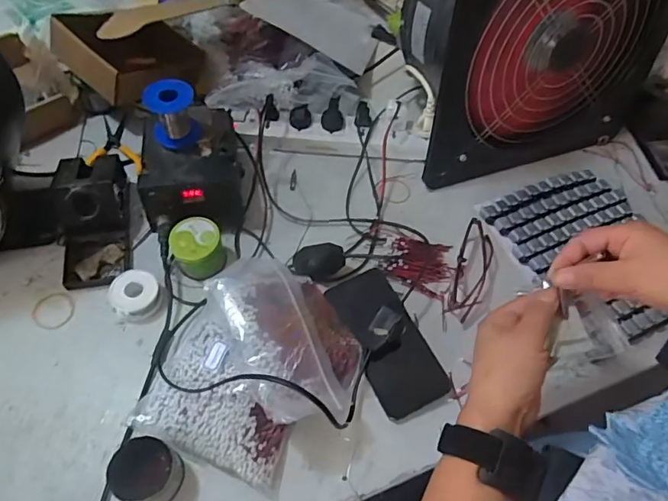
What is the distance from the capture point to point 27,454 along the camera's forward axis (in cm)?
47.8

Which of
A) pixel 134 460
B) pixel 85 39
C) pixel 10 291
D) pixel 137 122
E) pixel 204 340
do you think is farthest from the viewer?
pixel 137 122

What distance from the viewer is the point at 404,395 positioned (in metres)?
0.53

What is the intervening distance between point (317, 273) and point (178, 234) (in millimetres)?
169

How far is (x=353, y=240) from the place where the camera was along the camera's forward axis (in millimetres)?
638

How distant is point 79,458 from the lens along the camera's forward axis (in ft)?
1.58

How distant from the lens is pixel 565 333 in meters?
0.40

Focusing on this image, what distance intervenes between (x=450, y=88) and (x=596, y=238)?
284 millimetres

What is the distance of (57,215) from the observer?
617 millimetres

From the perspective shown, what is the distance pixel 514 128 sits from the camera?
0.66 metres

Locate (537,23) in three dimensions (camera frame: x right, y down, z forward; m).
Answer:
(0.228, -0.255, 0.552)

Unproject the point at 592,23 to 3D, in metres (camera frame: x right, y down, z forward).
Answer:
(0.306, -0.269, 0.581)

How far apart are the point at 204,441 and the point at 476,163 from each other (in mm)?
491

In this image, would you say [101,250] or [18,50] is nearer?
[101,250]

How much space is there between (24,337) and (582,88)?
752 mm

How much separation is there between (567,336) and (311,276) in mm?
292

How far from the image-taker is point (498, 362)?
0.36 meters

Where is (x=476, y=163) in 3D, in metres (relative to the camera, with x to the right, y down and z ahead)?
(0.198, -0.121, 0.680)

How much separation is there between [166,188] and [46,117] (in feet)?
0.85

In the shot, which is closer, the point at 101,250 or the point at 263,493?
the point at 263,493

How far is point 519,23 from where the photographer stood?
543 millimetres

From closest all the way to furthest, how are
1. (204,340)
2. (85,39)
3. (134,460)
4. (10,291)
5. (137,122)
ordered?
(134,460) < (204,340) < (10,291) < (85,39) < (137,122)
